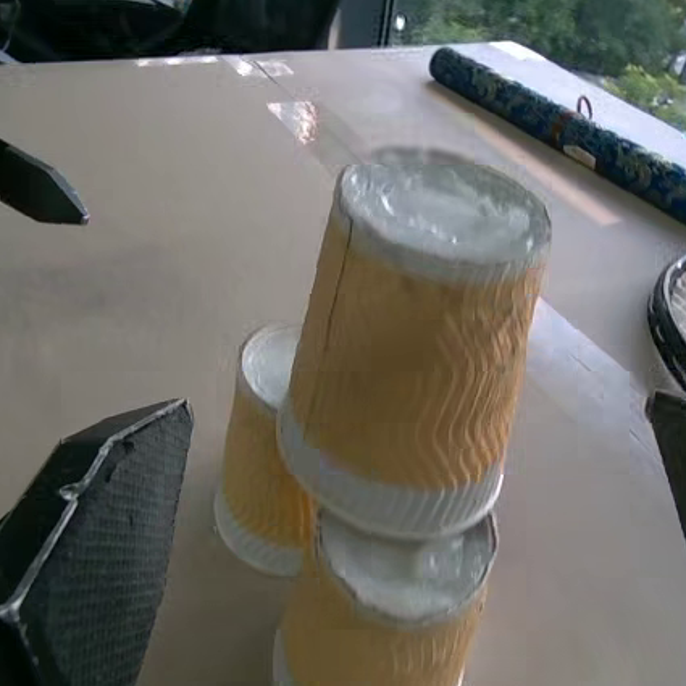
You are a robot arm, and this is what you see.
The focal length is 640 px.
Q1. If a sideways scanning beam hits the top cup seen at (394, 422) after the yellow-orange paper cup seen at (262, 507), is it travelling toward the right or left?
A1. right

Q2. Suppose someone exchanges the positions of the yellow-orange paper cup seen at (262, 507) and the top cup seen at (394, 422); where would the yellow-orange paper cup seen at (262, 507) sit relative to the top cup seen at (394, 422) in the photo, right or left?
A2. right

Q3. Imagine walking toward the camera from a point far beyond both objects along its line of sight. Which would you reach first, the top cup seen at (394, 422) or the yellow-orange paper cup seen at (262, 507)?
A3. the yellow-orange paper cup

